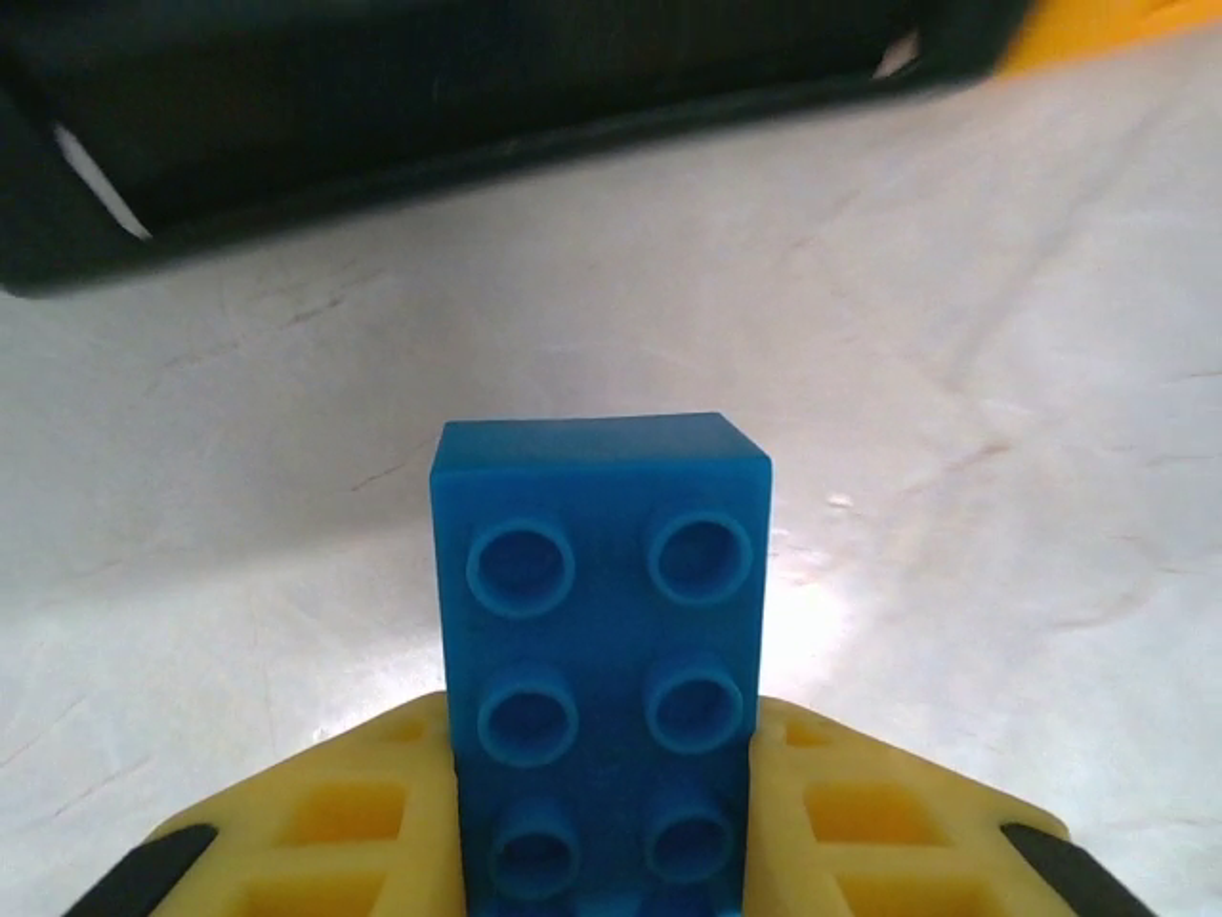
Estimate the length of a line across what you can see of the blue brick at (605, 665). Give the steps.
True span ≈ 3.2 cm
Edges: (445, 665), (757, 665)
Span in the image = 757 − 445 = 312 px
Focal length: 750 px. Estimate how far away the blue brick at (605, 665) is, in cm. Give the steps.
Depth = focal length × true span / span in the image = 750 × 3.2 / 312 = 7.7 cm
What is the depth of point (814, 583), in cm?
14.3
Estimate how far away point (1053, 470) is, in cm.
15.0
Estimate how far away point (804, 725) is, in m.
0.081
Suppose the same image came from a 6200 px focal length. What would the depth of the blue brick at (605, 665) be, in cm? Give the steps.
Depth = focal length × true span / span in the image = 6200 × 3.2 / 312 = 63.6 cm
